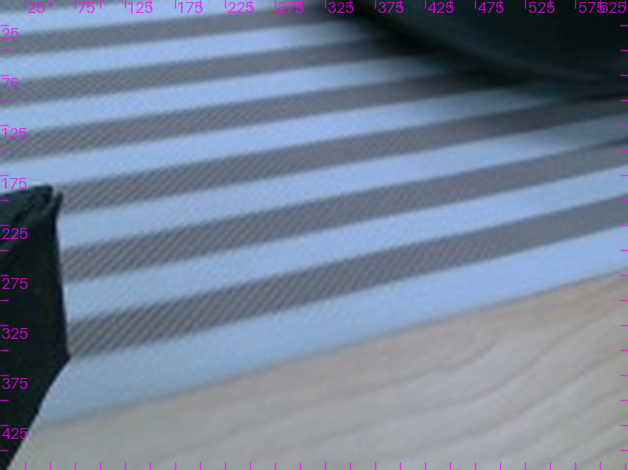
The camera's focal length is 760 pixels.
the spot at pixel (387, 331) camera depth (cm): 22
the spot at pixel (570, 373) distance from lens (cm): 23
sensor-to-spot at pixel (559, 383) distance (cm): 22
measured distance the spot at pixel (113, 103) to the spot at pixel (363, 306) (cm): 11
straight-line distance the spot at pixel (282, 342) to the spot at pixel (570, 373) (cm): 9
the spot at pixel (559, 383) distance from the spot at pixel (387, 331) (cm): 5
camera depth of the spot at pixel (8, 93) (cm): 25
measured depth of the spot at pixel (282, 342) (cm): 22
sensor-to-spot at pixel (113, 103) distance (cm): 25
